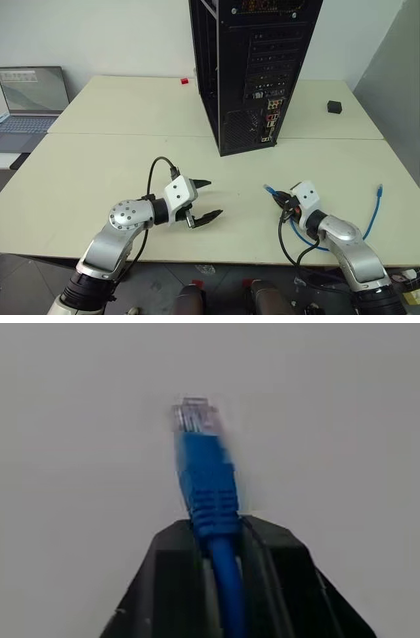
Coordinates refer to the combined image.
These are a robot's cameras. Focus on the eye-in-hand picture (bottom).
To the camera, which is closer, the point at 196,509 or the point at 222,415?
the point at 196,509

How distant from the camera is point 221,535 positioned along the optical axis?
0.303ft

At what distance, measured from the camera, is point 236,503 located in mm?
99

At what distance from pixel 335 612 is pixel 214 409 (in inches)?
2.91

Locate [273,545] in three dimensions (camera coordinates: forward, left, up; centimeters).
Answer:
(7.8, -1.0, -1.0)

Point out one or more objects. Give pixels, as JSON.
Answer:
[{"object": "blue ethernet cable", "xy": [207, 473]}]

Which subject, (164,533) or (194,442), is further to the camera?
(194,442)

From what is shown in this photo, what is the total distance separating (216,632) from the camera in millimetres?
82

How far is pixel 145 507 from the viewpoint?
0.11m

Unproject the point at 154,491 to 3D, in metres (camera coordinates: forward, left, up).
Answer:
(0.112, 0.013, -0.003)

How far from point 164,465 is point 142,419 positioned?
16mm

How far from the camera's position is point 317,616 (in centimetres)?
6.7

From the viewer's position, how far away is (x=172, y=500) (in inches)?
4.37

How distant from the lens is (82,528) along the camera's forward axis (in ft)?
0.34

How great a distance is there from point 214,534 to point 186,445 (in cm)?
2.8

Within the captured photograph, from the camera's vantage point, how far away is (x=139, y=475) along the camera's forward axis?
11.4 cm
